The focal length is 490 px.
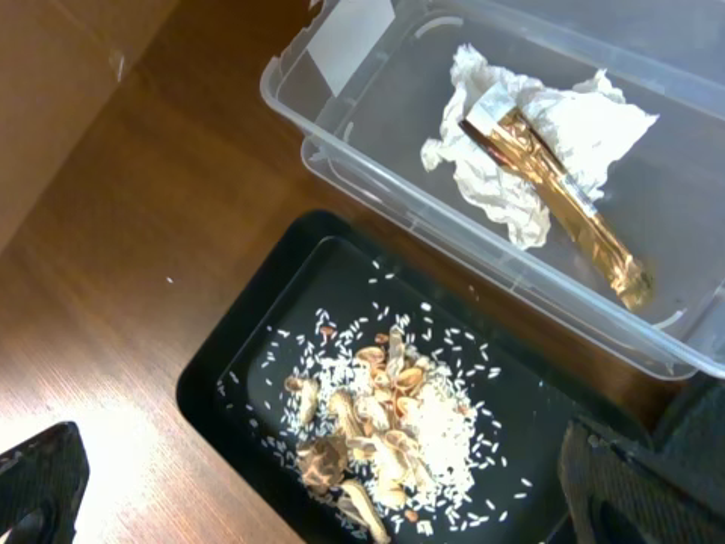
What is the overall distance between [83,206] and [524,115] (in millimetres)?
419

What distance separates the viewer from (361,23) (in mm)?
373

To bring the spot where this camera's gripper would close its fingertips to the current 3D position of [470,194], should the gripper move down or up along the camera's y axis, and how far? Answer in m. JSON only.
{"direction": "up", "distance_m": 0.091}

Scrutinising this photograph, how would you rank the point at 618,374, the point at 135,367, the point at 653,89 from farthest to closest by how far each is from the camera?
the point at 135,367
the point at 653,89
the point at 618,374

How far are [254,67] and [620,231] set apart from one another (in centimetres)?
34.8

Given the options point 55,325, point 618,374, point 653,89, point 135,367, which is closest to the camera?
point 618,374

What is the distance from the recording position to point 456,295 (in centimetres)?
35.5

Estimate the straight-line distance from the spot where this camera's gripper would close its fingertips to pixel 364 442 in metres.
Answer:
0.262

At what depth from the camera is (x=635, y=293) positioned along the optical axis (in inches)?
12.33

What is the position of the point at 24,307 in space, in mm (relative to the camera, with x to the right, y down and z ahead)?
(-341, 36, 469)

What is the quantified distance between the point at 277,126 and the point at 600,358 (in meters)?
0.321

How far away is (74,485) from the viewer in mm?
88

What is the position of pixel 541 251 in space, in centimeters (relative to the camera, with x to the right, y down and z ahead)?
(12.4, -1.4, 35.1)

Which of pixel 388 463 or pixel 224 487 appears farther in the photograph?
pixel 224 487

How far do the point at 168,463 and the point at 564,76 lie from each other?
0.438 metres

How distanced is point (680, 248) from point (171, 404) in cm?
39.8

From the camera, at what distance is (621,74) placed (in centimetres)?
37.0

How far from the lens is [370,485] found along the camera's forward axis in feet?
1.141

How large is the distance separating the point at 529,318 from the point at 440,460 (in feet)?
0.382

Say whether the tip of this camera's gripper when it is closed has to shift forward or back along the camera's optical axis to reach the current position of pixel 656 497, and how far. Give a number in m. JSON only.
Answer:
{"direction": "back", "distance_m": 0.023}

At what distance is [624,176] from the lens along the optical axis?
0.352 m

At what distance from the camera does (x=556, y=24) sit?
385 millimetres

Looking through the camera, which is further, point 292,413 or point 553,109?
point 292,413

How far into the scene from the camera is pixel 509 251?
262 millimetres

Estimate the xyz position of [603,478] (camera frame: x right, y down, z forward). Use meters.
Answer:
(0.040, 0.035, 0.085)

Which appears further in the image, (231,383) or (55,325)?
(55,325)

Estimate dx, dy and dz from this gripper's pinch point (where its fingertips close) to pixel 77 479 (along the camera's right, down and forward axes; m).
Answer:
(-0.046, 0.005, -0.006)
